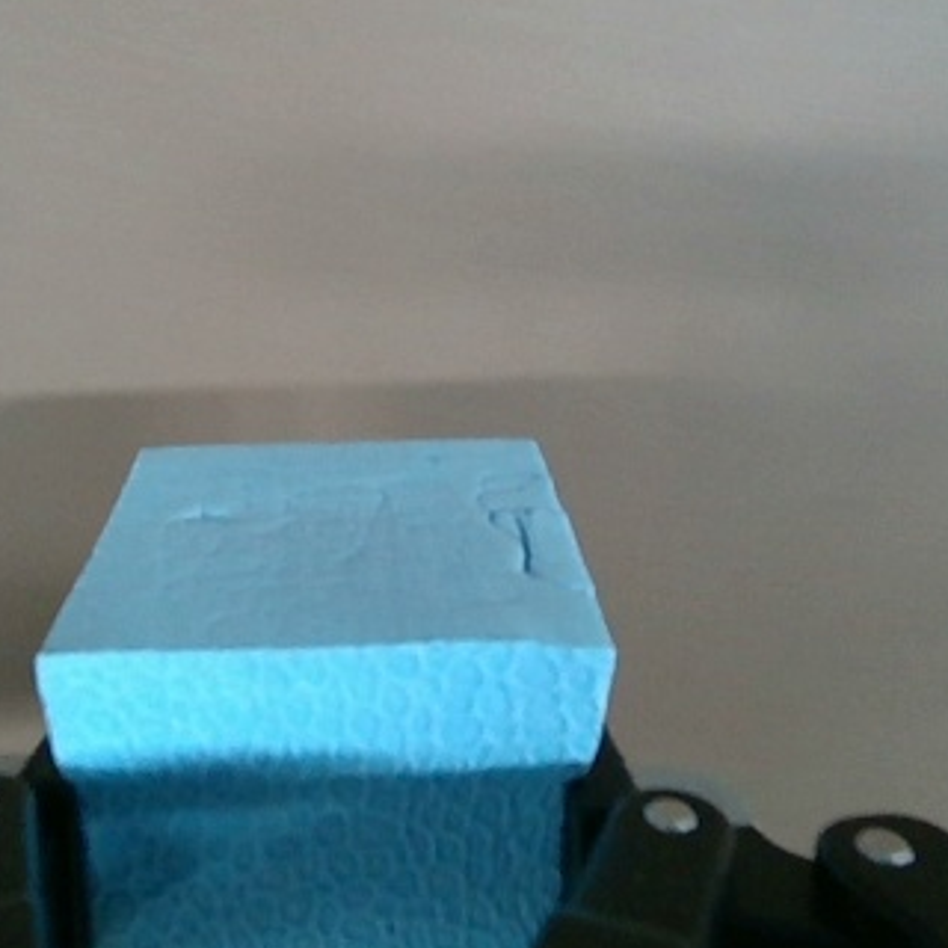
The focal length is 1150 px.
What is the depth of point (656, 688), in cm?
24.7
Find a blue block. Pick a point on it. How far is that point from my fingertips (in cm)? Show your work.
Where the fingertips would meet: at (343, 752), depth: about 16.4 cm
Blue block: at (330, 659), depth: about 11.7 cm
Forward = object depth - fingertip depth = 11.7 - 16.4 = -4.7 cm
Right of the fingertips: about 0.2 cm
Down from the fingertips: about -2.7 cm
Distance = sqrt(forward^2 + right^2 + down^2) = sqrt((-4.7)^2 + 0.2^2 + (-2.7)^2) = 5.4 cm
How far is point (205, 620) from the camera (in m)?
0.122
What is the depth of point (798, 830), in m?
0.260
